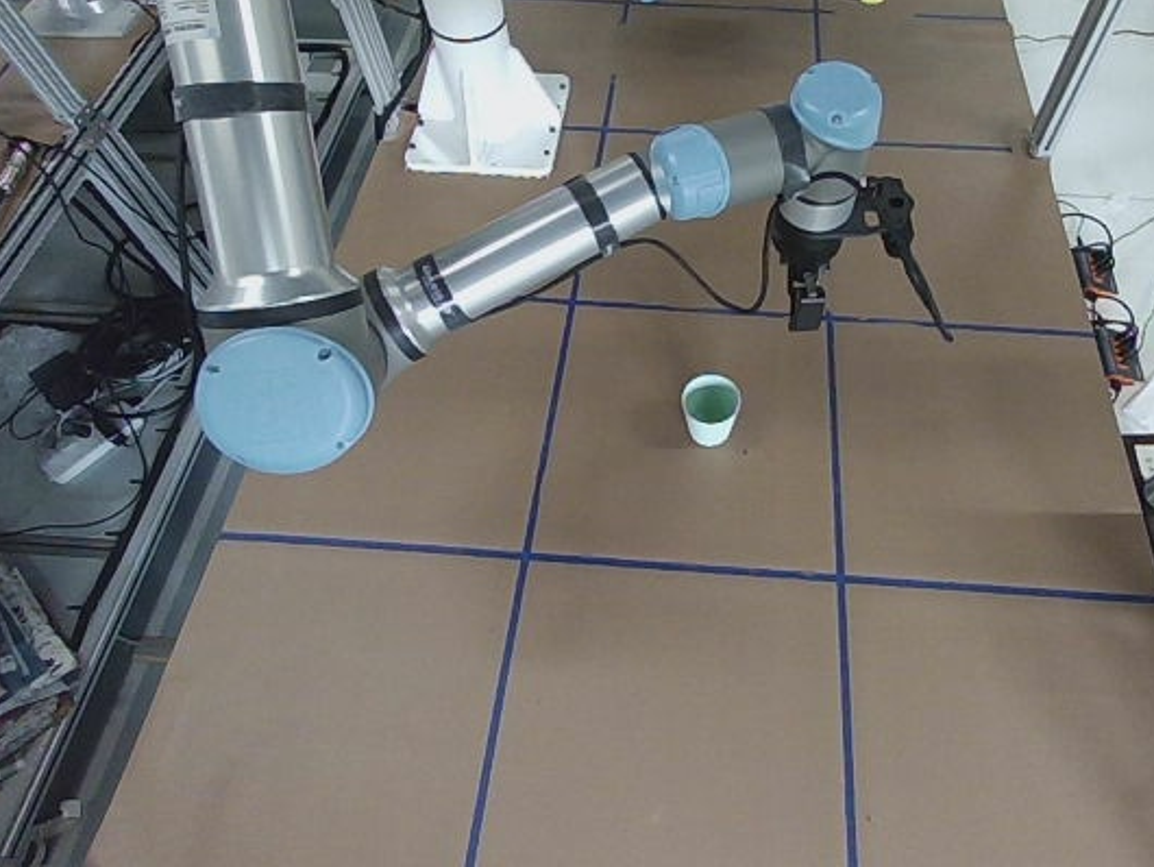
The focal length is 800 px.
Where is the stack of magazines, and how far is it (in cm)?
(29, 674), 151.2 cm
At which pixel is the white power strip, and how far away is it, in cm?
(59, 465), 186.7 cm
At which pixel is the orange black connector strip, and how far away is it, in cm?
(1096, 266), 138.2 cm
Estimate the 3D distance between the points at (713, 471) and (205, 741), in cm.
66.5
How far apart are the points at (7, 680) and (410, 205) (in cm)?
116.5
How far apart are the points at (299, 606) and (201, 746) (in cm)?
16.8
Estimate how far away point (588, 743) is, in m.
0.901
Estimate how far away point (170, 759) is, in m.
0.893
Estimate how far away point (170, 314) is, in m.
2.034
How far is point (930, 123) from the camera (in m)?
1.502
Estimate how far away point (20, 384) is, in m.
1.967
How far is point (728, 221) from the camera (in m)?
1.351
